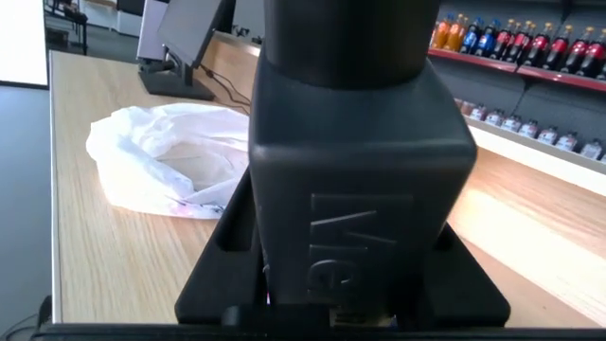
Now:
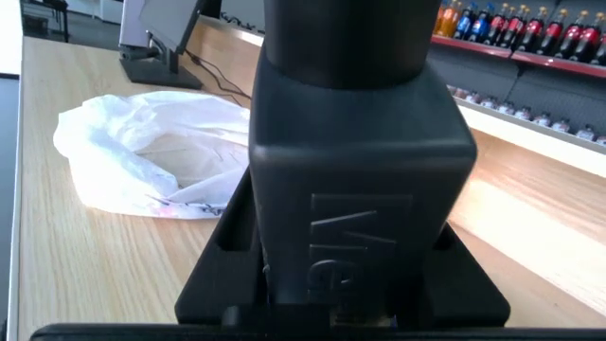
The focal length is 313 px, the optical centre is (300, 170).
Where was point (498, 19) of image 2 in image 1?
[504, 34]
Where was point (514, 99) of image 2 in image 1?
[521, 113]
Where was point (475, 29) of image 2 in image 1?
[481, 44]
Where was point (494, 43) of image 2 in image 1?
[500, 57]
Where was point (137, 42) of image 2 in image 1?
[154, 55]
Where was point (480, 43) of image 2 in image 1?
[486, 57]
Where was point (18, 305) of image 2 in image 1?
[60, 286]
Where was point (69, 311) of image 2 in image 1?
[102, 292]
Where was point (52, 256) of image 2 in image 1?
[85, 247]
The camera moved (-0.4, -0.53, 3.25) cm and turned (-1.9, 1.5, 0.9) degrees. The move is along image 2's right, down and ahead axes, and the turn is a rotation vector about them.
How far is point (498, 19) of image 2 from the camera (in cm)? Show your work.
Same point in image 1: (504, 34)
Lens distortion: small
Corrected for the turn = (504, 34) rotated by (1.9, -1.5, -0.9) degrees = (493, 21)
Shift in x = 493 - 498 = -5 px, too small to triangulate
Estimated depth ≈ 174.5 cm
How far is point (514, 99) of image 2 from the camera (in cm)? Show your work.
Same point in image 1: (521, 113)
Lens distortion: small
Corrected for the turn = (521, 113) rotated by (1.9, -1.5, -0.9) degrees = (509, 100)
Shift in x = 509 - 514 = -5 px, too small to triangulate
Estimated depth ≈ 171.7 cm
